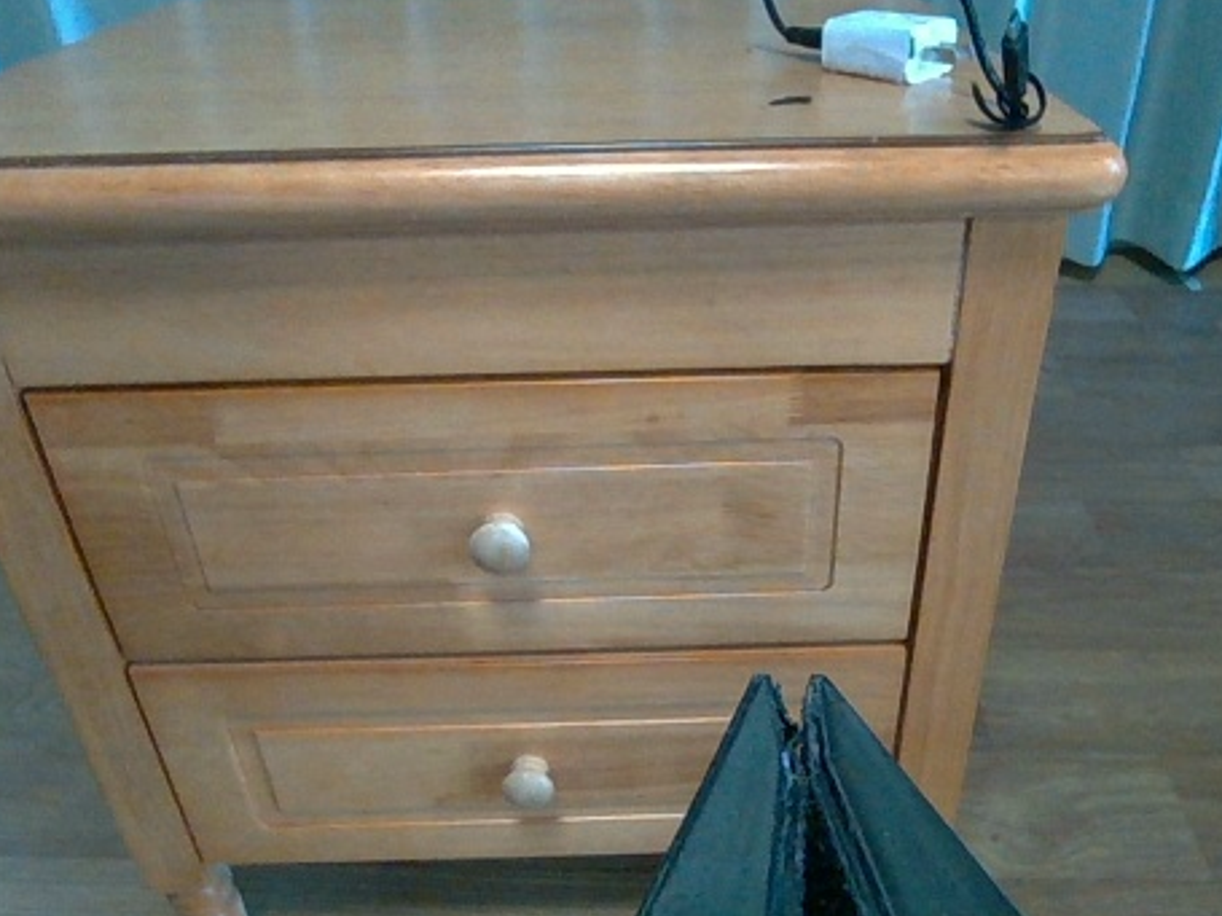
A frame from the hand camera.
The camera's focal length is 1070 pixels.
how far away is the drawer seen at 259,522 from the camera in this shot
About 46.1cm.
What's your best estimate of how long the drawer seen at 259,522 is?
It measures roughly 36.8cm.
